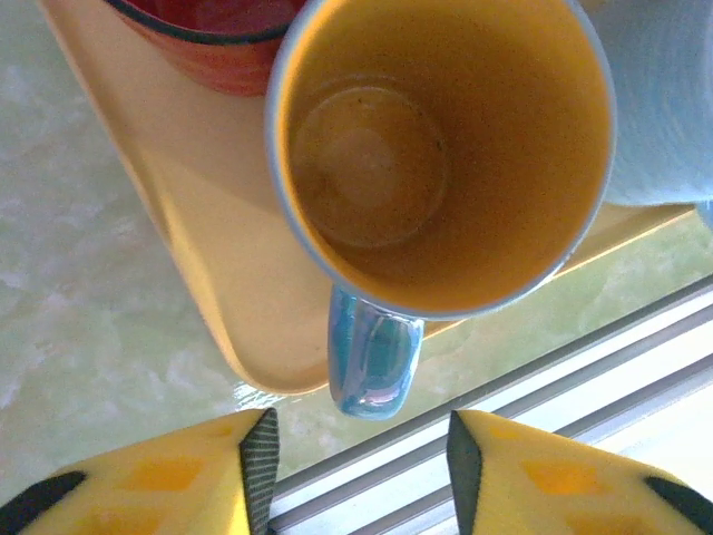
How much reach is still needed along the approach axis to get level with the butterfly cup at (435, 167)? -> ~14.0 cm
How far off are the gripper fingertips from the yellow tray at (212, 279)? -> ~13.4 cm
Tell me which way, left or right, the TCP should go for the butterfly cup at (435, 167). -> right
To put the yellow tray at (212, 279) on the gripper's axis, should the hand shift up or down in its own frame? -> down
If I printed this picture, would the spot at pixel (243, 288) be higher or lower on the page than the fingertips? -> higher
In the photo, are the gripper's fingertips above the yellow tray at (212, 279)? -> no
